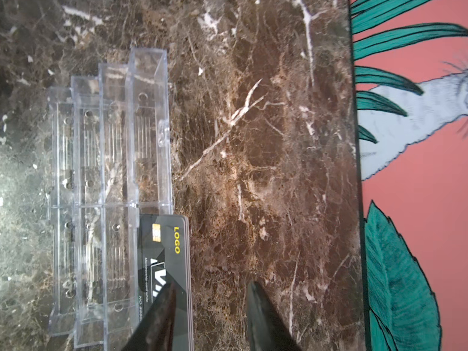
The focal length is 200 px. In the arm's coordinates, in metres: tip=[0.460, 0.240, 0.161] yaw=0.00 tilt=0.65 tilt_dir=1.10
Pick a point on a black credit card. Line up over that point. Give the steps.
Black credit card: pixel (163, 230)
Where the gripper would land: (195, 270)
Error right in the image ≈ -0.019 m
Error up in the image ≈ 0.021 m
Image right, in the arm's axes = (cos(yaw), sin(yaw)) = (cos(0.00), sin(0.00)) = (1.000, 0.000)
Image up, in the arm's axes = (-sin(yaw), cos(yaw)) = (0.000, 1.000)
Move = error right × image right + error up × image up = -0.019 × (1.000, 0.000) + 0.021 × (0.000, 1.000) = (-0.019, 0.021) m
Goal = tip + move = (0.460, 0.240) + (-0.019, 0.021) = (0.441, 0.261) m
Length of the move = √((-0.019)² + 0.021²) = 0.028 m
Already lined up (within 0.02 m)? 0.028 ≥ 0.02, so no
